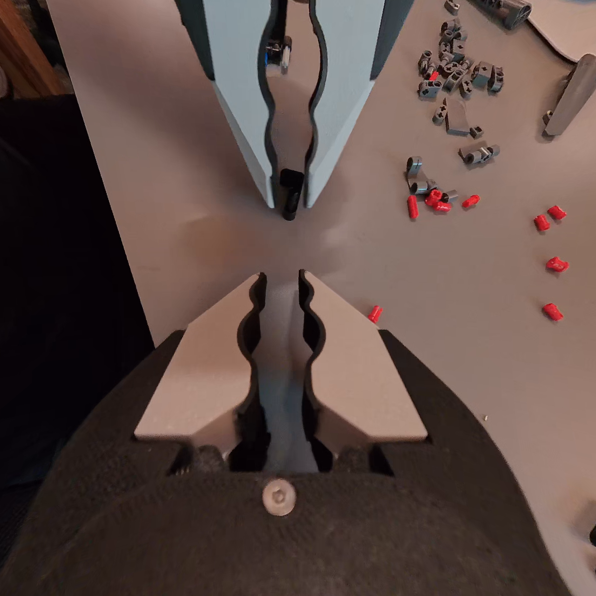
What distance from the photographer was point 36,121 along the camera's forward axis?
0.304 meters

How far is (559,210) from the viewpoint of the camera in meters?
0.203

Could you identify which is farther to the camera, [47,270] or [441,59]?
[441,59]

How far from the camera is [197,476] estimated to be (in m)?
0.051

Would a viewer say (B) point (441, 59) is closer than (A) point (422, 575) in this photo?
No

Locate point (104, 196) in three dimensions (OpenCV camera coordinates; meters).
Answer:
(-0.190, -0.098, 0.265)

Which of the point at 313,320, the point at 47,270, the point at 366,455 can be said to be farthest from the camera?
the point at 47,270

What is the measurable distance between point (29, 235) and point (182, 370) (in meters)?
0.205

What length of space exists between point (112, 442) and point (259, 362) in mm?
92

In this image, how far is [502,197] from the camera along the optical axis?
20.7 cm

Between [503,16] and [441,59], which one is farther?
[503,16]

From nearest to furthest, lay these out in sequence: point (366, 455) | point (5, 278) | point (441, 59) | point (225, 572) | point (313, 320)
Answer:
point (225, 572) < point (366, 455) < point (313, 320) < point (5, 278) < point (441, 59)

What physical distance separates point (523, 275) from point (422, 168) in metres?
0.096

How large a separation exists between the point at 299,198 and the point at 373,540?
0.560 ft

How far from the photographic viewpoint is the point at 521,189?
0.211 metres

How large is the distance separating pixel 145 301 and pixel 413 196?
17.7 centimetres

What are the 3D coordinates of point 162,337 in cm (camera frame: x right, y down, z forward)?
(-7.2, 2.1, 14.4)

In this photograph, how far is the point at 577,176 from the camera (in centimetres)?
22.3

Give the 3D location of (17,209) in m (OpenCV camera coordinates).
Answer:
(-0.198, -0.061, 0.187)

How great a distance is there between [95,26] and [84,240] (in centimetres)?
15.9

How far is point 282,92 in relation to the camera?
0.209 m

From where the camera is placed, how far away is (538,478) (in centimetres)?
15.0

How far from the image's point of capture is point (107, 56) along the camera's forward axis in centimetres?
19.7
